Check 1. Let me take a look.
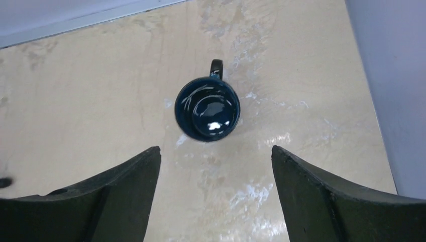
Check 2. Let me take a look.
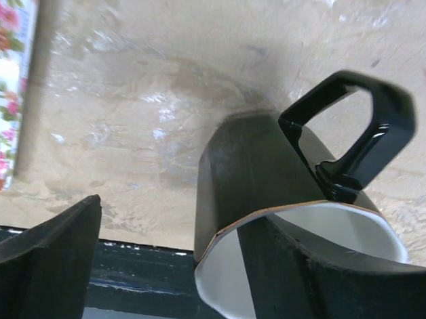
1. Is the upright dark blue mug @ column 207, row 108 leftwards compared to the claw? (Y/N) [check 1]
Y
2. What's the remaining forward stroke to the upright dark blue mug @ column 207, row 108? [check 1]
Approx. 0.193 m
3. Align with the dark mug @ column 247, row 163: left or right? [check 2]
Right
